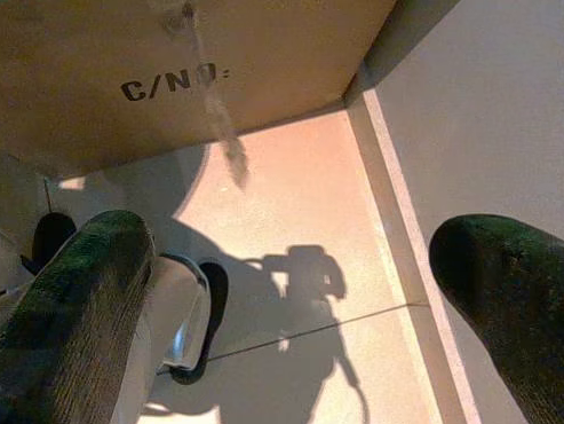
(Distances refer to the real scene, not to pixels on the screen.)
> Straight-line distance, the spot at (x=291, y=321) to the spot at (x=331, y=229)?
151 millimetres.
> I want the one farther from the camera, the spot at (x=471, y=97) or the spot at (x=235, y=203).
The spot at (x=235, y=203).
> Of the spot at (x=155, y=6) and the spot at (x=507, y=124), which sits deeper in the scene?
The spot at (x=507, y=124).
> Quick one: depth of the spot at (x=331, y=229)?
719 millimetres.
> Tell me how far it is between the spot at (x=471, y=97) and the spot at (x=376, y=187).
266 millimetres.
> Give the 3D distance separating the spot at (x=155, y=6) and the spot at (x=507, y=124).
325 millimetres.
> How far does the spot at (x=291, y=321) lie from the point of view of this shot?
698 millimetres.
